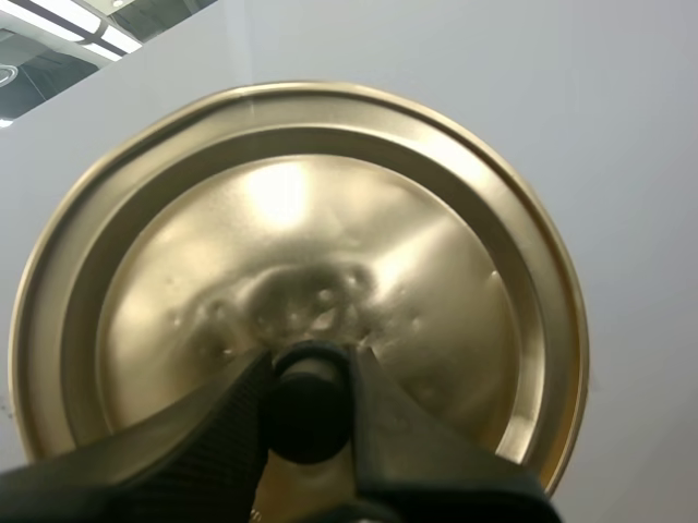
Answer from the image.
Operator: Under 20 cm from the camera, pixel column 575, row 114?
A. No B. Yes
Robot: A
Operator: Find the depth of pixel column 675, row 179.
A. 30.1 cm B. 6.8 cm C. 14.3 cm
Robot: A
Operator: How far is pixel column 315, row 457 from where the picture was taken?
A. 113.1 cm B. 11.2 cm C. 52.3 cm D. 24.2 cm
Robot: B
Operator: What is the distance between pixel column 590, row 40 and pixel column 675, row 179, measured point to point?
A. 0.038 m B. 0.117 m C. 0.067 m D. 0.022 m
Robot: B
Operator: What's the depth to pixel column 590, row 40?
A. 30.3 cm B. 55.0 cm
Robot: A
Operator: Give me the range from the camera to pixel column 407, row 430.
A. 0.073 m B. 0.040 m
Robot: A
